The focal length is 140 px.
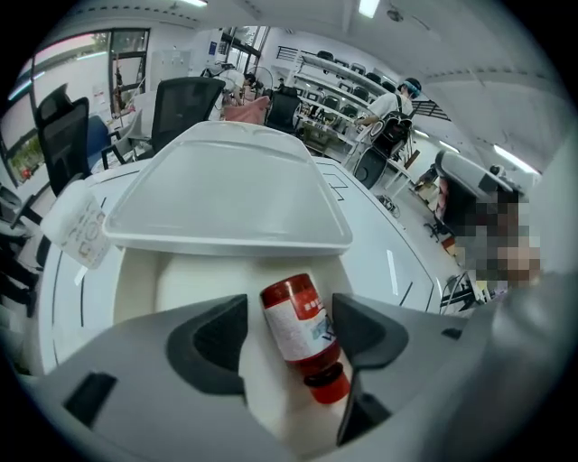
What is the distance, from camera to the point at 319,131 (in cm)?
230.1

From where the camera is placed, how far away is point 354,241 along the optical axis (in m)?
0.25

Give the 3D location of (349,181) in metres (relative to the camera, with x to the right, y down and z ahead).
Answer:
(0.194, -0.160, 0.419)

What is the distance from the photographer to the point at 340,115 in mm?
2120

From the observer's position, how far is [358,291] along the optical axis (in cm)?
18.7

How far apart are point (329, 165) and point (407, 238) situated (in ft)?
1.15

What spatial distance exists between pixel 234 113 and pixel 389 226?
2741 mm

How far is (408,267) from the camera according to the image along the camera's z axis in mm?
258

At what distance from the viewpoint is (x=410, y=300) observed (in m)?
0.20

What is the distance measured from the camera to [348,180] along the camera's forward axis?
1.371 ft

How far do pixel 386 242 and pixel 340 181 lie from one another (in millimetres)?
221

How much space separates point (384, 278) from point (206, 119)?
132.0cm

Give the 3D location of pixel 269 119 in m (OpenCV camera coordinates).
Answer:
(-0.404, -2.049, 2.110)

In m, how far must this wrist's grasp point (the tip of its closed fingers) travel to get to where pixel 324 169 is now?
0.41

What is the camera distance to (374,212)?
0.35m

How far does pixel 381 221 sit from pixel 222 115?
282.4 cm

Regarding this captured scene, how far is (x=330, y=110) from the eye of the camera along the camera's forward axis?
2105 millimetres

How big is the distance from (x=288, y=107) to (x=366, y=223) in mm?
2806

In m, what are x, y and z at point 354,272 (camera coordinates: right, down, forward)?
(0.103, 0.071, 0.206)
